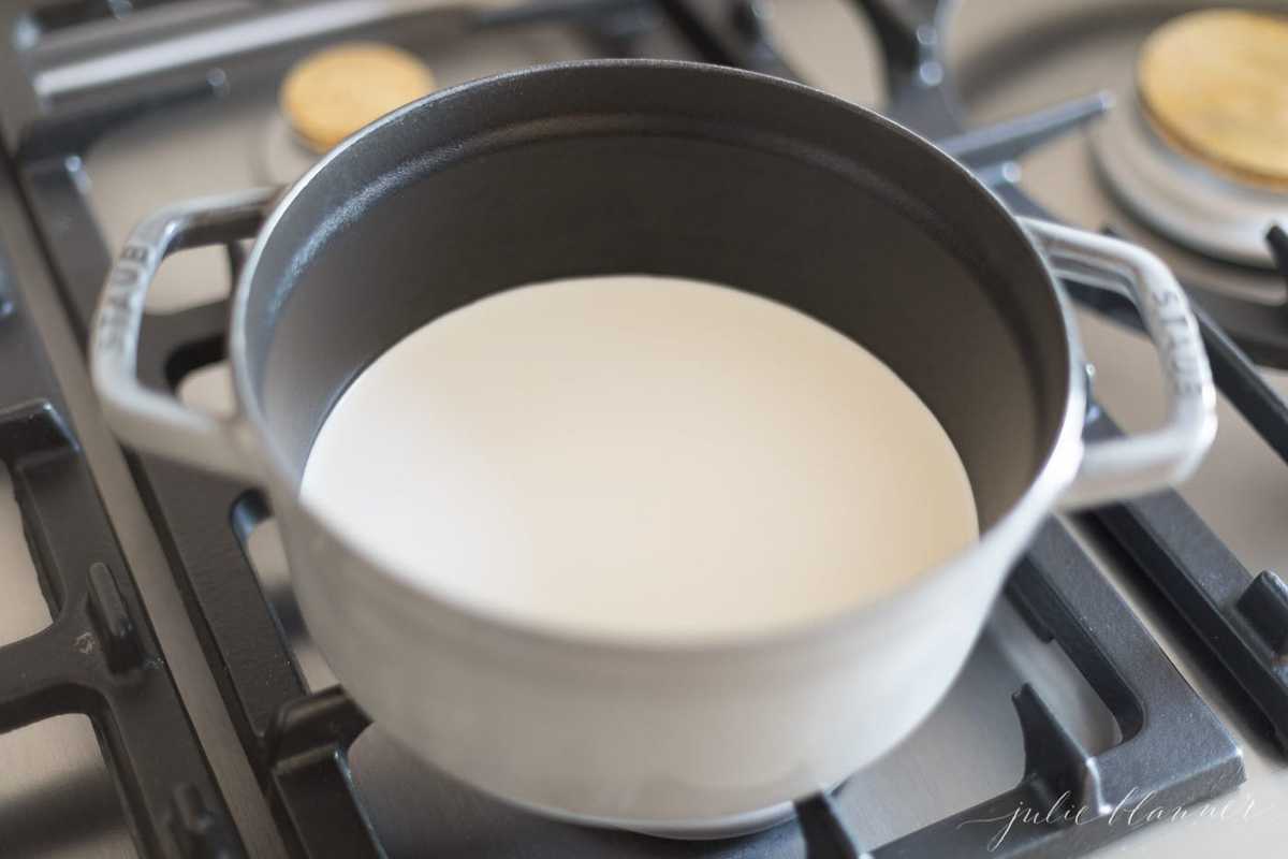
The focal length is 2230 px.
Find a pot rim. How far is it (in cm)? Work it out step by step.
Pixel: (666, 645)
Edge pixels: (234, 375), (1071, 465)
Apparent size = sqrt((1071 - 234)^2 + (465 - 375)^2) = 842 px
Actual size: about 21.4 cm
Distance from the camera = focal length * actual size / apparent size = 2230 * 21.4 / 842 = 56.7 cm
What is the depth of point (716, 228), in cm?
75.1
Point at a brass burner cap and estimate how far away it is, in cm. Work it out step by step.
Pixel: (349, 89)
Edge pixels: (282, 112), (424, 63)
Apparent size = sqrt((424 - 282)^2 + (112 - 63)^2) = 150 px
Actual size: about 5.8 cm
Distance from the camera = focal length * actual size / apparent size = 2230 * 5.8 / 150 = 86.2 cm
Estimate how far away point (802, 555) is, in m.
0.694
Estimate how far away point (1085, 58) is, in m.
0.983
